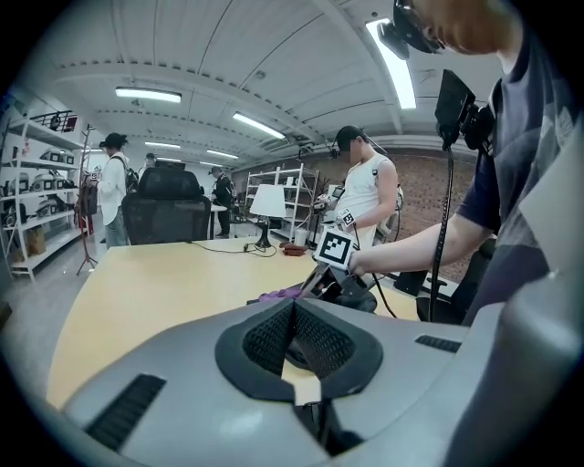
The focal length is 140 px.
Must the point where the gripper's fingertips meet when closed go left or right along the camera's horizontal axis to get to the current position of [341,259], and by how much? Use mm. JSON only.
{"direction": "right", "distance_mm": 85}

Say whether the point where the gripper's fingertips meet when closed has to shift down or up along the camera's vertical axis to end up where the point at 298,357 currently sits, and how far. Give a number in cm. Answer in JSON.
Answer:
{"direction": "down", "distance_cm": 17.4}

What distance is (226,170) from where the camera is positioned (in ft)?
17.218

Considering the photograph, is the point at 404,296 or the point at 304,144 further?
the point at 304,144

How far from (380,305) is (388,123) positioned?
3177mm

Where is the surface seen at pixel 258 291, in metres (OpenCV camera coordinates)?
(-0.107, 0.187, 0.409)

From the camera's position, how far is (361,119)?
82.35 inches

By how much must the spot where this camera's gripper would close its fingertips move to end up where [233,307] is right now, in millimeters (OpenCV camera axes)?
(-163, 143, 207)

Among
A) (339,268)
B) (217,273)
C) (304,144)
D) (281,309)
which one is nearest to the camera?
(281,309)

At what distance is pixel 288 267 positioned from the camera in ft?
2.020

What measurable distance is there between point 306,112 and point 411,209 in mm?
2764

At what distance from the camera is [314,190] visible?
351.9 cm

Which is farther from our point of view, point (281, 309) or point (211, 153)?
point (211, 153)

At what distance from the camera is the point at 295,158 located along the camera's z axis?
3.949 meters

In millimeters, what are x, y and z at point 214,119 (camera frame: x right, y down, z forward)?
(-1908, -2786, 2550)

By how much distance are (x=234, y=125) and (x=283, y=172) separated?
1840 millimetres

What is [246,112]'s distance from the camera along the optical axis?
88.52 inches

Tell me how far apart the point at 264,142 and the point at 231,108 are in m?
1.527

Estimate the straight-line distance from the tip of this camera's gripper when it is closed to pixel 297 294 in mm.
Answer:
209

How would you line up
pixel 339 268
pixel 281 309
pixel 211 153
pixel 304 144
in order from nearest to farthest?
pixel 281 309
pixel 339 268
pixel 304 144
pixel 211 153

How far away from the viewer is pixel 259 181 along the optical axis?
4608 mm

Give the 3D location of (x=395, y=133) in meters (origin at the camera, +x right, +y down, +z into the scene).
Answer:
(2.161, -2.081, 2.130)

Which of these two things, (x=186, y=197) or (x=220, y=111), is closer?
(x=186, y=197)

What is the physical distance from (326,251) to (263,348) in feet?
0.685

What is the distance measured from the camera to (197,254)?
1.829 feet

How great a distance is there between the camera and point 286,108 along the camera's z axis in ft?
7.137

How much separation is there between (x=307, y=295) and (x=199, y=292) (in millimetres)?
310
